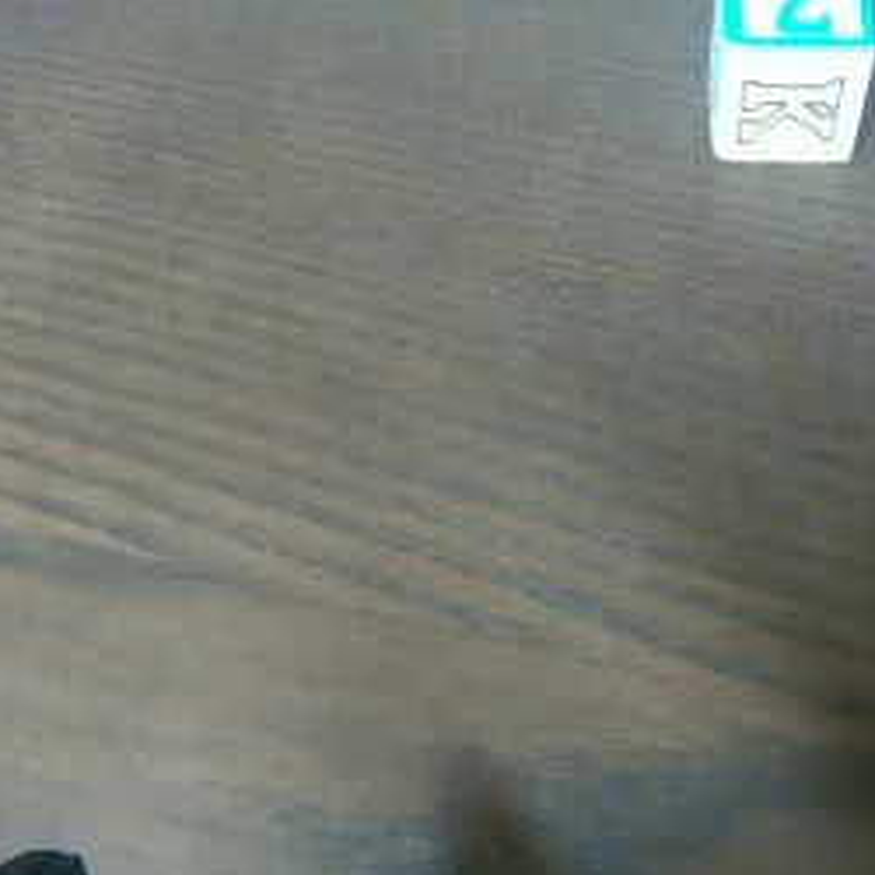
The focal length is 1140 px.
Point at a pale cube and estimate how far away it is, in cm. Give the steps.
Location: (792, 8)
Edge pixels: (711, 51), (872, 58)
Apparent size = sqrt((872 - 711)^2 + (58 - 51)^2) = 161 px
Physical size: about 3.0 cm
Depth = focal length * physical size / apparent size = 1140 * 3.0 / 161 = 21.2 cm
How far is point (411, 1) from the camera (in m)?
0.261
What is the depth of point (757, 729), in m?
0.182
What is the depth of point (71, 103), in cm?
24.7
